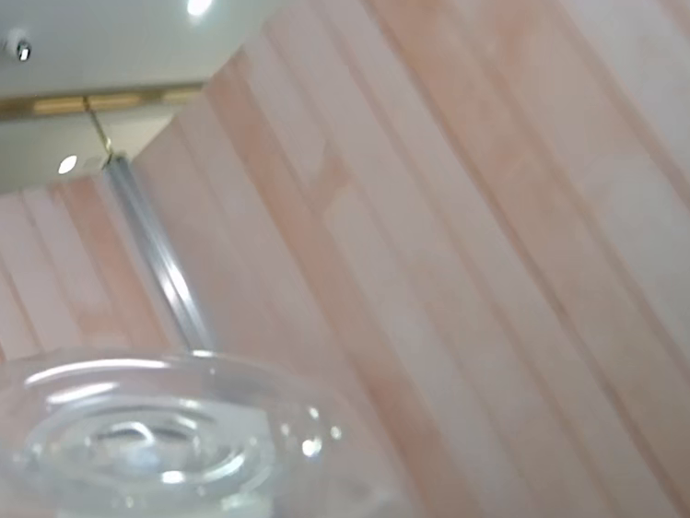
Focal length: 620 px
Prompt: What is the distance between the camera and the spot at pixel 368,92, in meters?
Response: 0.754m

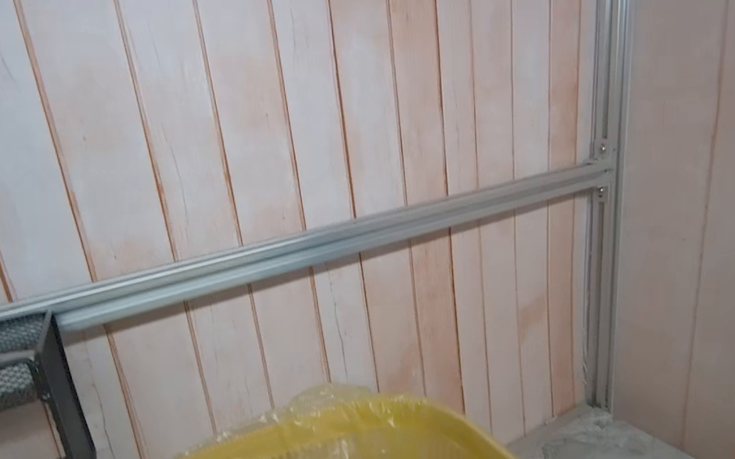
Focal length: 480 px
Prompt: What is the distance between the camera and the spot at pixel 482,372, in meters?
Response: 0.716m

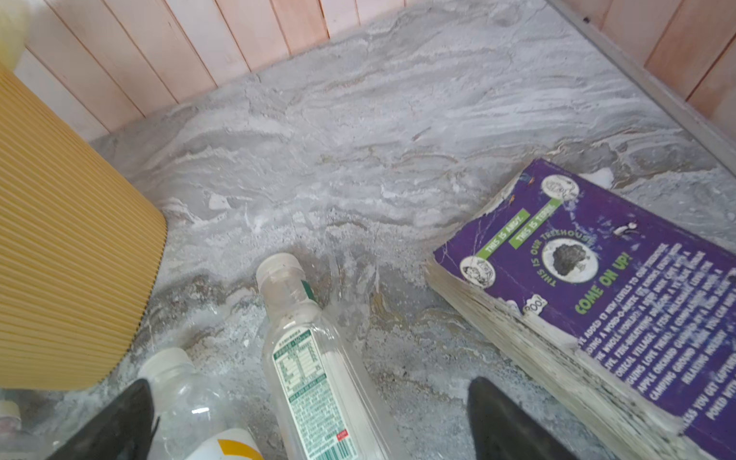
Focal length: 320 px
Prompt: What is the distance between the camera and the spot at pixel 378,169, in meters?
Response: 0.332m

